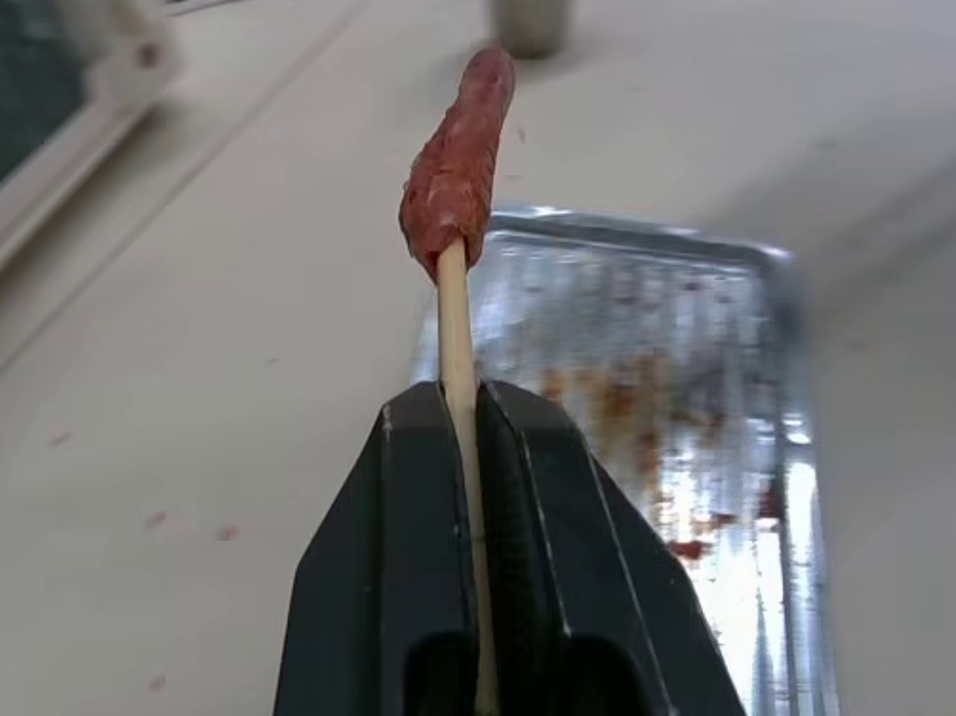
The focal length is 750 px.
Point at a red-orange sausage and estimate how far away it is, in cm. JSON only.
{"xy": [444, 204], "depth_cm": 13.2}
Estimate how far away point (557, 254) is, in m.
0.323
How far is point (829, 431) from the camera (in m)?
0.255
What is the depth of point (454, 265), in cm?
12.4
